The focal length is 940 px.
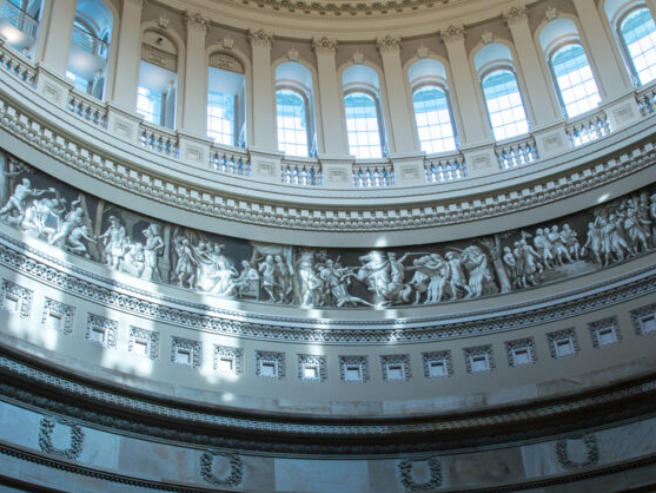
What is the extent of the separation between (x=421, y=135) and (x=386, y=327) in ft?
20.5

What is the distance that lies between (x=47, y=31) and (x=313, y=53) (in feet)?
23.4

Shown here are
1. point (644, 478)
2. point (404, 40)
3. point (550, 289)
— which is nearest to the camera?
point (644, 478)

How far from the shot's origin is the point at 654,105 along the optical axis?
2113 cm

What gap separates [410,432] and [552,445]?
2.73 meters

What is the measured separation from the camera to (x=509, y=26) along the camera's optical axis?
24.9 m

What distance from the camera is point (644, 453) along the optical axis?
1708 cm

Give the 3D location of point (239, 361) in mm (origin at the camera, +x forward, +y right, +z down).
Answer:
(18942, -1769, 2307)

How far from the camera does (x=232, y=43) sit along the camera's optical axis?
81.2 ft

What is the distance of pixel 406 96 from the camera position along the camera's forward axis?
80.3ft

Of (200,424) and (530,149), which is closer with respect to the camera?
(200,424)

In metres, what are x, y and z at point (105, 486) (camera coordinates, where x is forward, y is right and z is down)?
(15.94, -3.76, 4.05)

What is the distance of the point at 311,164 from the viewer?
22804 millimetres

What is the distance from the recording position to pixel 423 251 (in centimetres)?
2142

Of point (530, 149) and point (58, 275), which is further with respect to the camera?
point (530, 149)

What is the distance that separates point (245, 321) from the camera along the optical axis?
19413 mm

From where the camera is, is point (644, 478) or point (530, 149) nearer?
point (644, 478)

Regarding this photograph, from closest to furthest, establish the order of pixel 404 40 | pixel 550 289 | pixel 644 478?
1. pixel 644 478
2. pixel 550 289
3. pixel 404 40

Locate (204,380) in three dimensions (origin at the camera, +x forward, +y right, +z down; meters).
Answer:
(18.35, -2.40, 2.60)

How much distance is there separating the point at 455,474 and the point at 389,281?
15.8 feet

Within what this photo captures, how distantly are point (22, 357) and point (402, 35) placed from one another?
47.3 feet

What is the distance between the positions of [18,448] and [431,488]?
24.9ft

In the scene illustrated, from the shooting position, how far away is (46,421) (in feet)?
52.0
